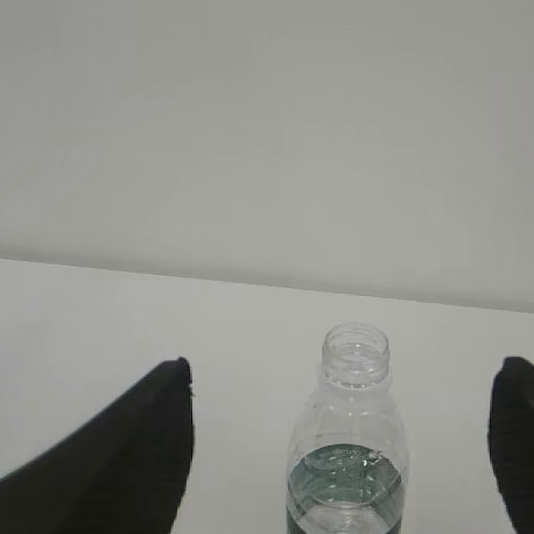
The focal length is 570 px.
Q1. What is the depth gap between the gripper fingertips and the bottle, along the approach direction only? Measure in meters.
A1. The forward offset of the bottle from the gripper's fingertips along the approach axis is 0.100 metres.

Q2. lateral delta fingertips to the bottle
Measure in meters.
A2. The left-right offset of the bottle with respect to the end effector is 0.006 metres right.

